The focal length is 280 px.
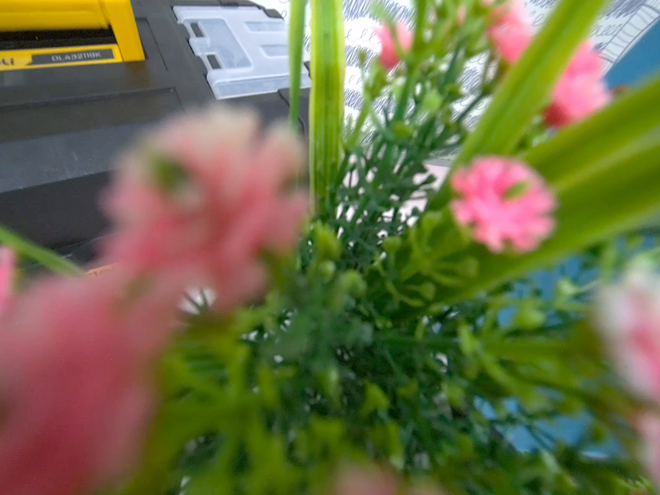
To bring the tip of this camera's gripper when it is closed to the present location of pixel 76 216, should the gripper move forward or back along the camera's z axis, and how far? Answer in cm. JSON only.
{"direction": "forward", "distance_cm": 6.5}

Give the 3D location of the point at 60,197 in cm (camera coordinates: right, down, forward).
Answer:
(-15.3, -2.6, 14.7)

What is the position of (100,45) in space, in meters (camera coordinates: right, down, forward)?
(-0.162, -0.133, 0.182)

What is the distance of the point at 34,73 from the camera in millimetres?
158

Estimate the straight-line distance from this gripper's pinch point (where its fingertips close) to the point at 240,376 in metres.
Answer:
0.057

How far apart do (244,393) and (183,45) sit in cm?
25.1

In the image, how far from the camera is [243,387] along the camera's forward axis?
46 millimetres

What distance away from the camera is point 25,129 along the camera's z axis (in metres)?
0.139

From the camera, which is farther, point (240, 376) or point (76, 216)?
point (76, 216)

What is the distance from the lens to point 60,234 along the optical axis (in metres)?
0.165

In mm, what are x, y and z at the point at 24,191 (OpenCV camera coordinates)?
(-161, -28, 135)

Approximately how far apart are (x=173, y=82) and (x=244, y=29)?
0.095 metres

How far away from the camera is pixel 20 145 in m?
0.134

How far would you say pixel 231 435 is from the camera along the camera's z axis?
5.5cm

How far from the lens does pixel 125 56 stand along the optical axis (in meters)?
0.178

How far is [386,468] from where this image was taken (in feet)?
0.183

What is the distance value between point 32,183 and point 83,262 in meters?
0.066

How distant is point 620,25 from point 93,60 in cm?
58.9

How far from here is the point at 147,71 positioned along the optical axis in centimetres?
18.1

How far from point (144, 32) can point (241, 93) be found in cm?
9.9

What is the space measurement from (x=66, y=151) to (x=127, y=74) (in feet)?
0.224
